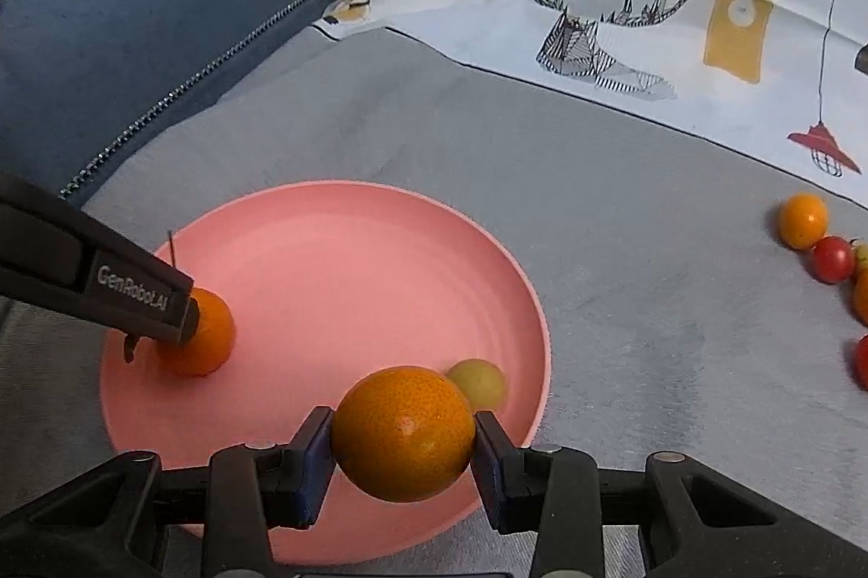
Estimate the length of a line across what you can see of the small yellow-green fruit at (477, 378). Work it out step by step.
True span ≈ 2.6 cm
Endpoints: (464, 360), (501, 408)
Apparent span = √((501 − 464)² + (408 − 360)²) = 61 px
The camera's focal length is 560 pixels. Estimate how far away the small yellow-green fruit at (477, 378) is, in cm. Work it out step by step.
Depth = focal length × true span / apparent span = 560 × 2.6 / 61 = 23.9 cm
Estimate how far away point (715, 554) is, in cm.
5.8
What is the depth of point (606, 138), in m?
0.378
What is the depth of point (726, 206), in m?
0.334
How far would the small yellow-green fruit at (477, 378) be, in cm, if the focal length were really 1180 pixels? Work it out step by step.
Depth = focal length × true span / apparent span = 1180 × 2.6 / 61 = 50.3 cm
